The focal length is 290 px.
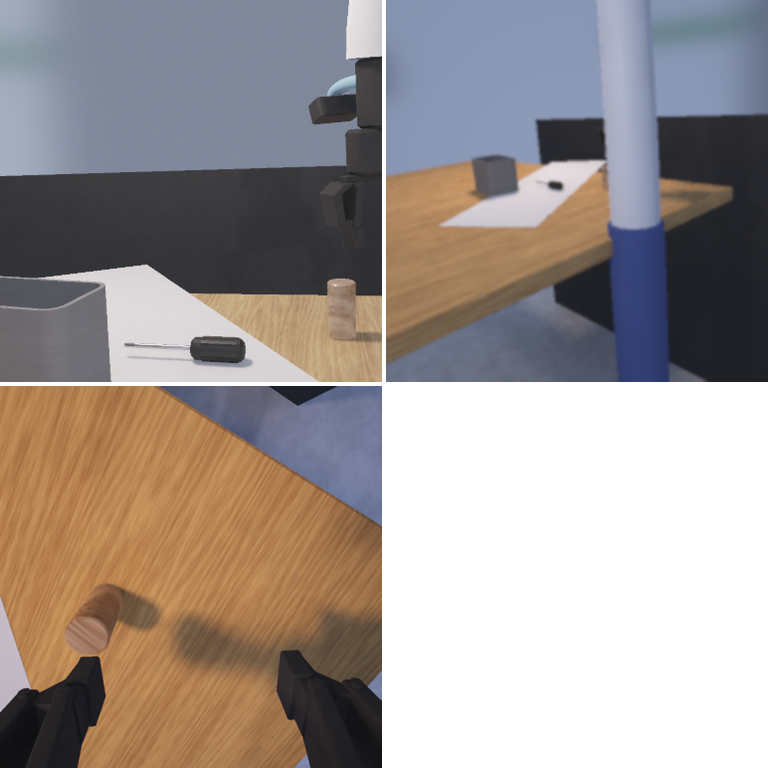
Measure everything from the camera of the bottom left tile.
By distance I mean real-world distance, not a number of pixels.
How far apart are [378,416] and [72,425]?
3.534 feet

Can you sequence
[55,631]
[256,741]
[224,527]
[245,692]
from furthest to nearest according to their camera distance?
[256,741] > [245,692] > [55,631] > [224,527]

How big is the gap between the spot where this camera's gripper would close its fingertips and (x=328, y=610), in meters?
0.144

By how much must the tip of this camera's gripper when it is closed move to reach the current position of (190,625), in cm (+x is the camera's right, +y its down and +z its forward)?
(0.0, -0.9, 9.0)

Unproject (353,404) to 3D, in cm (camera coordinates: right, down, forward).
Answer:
(50.3, -53.4, 90.9)

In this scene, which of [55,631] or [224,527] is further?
[55,631]

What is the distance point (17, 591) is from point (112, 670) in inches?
3.78

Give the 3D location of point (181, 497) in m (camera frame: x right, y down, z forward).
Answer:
(-0.006, -0.053, 0.198)

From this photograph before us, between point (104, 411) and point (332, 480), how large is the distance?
3.252 feet

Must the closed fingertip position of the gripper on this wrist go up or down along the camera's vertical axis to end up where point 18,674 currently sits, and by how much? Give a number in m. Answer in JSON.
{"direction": "down", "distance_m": 0.032}

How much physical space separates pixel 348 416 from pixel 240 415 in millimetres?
340

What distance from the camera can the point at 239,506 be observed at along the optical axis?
0.662ft

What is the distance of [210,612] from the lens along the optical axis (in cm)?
23.0

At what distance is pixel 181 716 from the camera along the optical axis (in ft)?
0.871

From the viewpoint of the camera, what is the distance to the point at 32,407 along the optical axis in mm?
176

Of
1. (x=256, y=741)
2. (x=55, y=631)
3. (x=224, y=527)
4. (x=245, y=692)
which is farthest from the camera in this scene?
(x=256, y=741)

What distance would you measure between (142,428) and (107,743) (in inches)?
10.49

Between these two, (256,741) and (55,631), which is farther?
(256,741)

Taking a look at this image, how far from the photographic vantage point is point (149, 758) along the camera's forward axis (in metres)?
0.282

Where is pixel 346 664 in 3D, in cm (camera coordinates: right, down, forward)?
(13.4, 7.6, 25.4)

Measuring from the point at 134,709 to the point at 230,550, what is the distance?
16.5 centimetres

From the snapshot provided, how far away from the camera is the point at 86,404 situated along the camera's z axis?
176 mm

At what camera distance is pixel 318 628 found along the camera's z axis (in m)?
0.239

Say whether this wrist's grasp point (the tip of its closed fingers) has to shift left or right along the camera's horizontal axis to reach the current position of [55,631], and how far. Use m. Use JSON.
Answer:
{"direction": "left", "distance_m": 0.105}

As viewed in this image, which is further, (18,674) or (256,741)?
(256,741)

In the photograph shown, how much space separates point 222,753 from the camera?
28.4 cm

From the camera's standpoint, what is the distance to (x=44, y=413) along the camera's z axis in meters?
0.177
